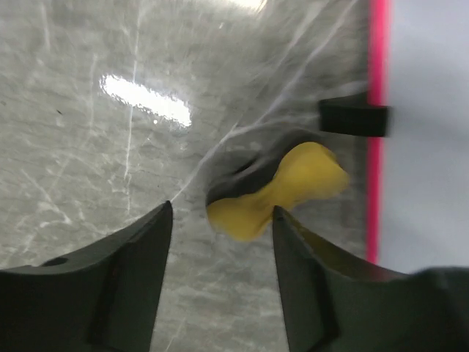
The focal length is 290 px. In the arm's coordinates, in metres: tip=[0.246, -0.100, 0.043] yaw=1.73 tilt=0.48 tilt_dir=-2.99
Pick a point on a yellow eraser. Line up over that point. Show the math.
Yellow eraser: pixel (275, 192)
Where the gripper would land: (223, 187)
Error right in the image ≈ 0.029 m
Error up in the image ≈ 0.008 m
Image right, in the arm's axes = (cos(yaw), sin(yaw)) = (cos(1.73), sin(1.73)) = (-0.159, 0.987)
Image up, in the arm's axes = (-sin(yaw), cos(yaw)) = (-0.987, -0.159)
Move = error right × image right + error up × image up = 0.029 × (-0.159, 0.987) + 0.008 × (-0.987, -0.159) = (-0.013, 0.027) m
New position = tip + move = (0.246, -0.100) + (-0.013, 0.027) = (0.233, -0.073) m
Length of the move = √((-0.013)² + 0.027²) = 0.030 m
Already lined up (within 0.02 m)? 0.030 ≥ 0.02, so no
